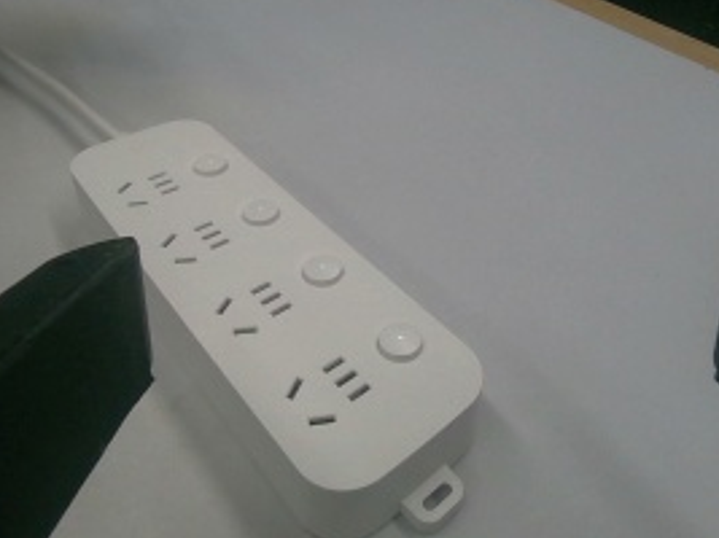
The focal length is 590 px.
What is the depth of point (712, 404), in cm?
21.6
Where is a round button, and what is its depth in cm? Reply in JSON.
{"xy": [399, 340], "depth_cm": 19.2}
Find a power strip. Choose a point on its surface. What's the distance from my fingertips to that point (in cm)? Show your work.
Where the fingertips would meet: pixel (414, 251), depth ≈ 11.2 cm
Power strip: pixel (337, 377), depth ≈ 18.1 cm
Ahead = object depth − fingertip depth = 18.1 − 11.2 = 6.9 cm
Right of the fingertips ≈ -1.8 cm
Down from the fingertips ≈ 4.3 cm
Total distance = √(ahead² + right² + down²) = √(6.9² + (-1.8)² + 4.3²) = 8.3 cm
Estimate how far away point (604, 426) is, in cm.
20.7
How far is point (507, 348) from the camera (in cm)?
23.2
